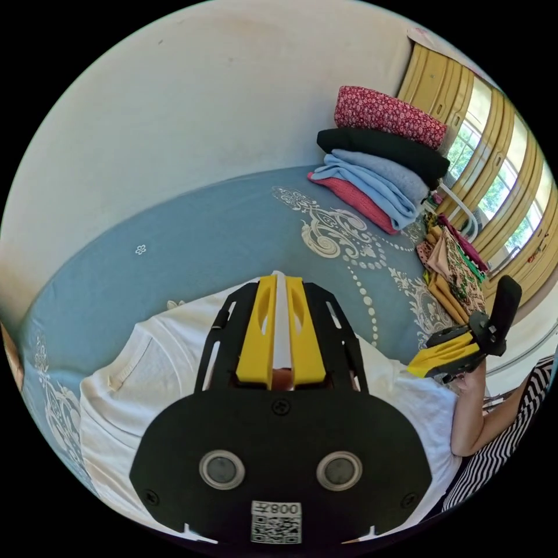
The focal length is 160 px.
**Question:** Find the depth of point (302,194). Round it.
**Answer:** 43 cm

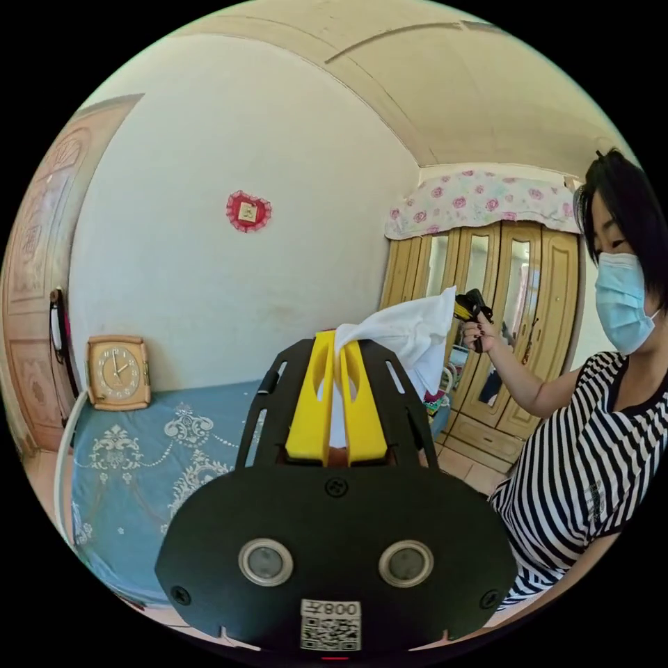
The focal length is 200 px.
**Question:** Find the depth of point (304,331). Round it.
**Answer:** 148 cm

